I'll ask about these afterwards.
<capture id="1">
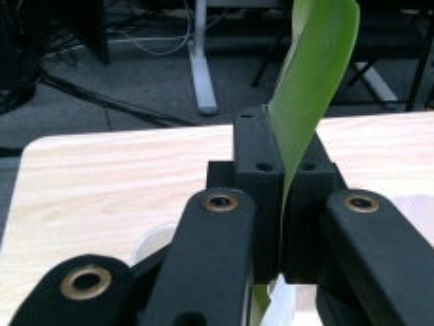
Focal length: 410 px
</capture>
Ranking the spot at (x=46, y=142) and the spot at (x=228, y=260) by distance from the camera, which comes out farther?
The spot at (x=46, y=142)
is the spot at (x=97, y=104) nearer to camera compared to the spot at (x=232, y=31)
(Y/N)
Y
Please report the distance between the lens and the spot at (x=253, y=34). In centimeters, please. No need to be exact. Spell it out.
One hundred ninety-six centimetres
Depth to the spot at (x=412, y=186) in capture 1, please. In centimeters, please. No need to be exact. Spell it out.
Forty-three centimetres
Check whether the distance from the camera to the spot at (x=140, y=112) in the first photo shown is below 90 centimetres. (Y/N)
N
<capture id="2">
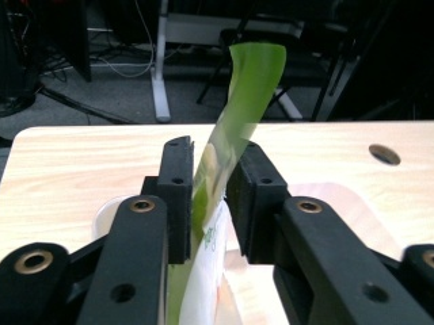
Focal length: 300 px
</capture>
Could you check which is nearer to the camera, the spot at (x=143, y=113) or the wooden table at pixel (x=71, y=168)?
The wooden table at pixel (x=71, y=168)
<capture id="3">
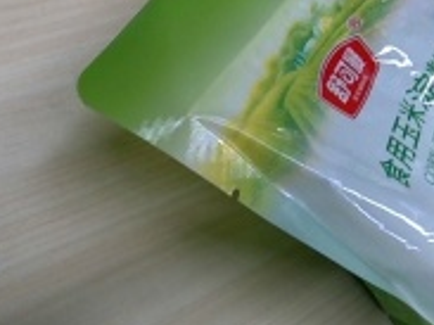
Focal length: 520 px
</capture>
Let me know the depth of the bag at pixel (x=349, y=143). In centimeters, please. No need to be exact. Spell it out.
Sixteen centimetres
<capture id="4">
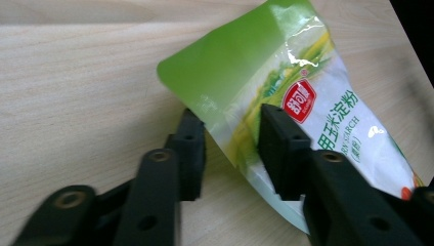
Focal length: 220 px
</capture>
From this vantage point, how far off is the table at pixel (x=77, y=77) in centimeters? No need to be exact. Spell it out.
Eleven centimetres
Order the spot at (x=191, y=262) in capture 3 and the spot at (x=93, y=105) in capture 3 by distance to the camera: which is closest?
The spot at (x=93, y=105) in capture 3
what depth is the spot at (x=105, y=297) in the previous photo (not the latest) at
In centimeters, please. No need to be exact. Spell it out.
Fifteen centimetres
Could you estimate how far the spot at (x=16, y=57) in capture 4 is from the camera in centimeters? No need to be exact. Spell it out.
Ten centimetres
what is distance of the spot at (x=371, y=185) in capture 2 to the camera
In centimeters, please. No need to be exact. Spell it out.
Forty-four centimetres
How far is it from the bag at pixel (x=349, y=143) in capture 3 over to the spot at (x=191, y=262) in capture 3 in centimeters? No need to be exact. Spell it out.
Six centimetres
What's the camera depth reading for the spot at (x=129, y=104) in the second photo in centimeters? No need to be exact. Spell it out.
One hundred fifty centimetres
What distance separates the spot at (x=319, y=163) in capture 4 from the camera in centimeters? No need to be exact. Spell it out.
Seven centimetres
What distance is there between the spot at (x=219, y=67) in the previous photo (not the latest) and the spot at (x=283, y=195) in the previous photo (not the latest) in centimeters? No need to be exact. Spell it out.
Four centimetres
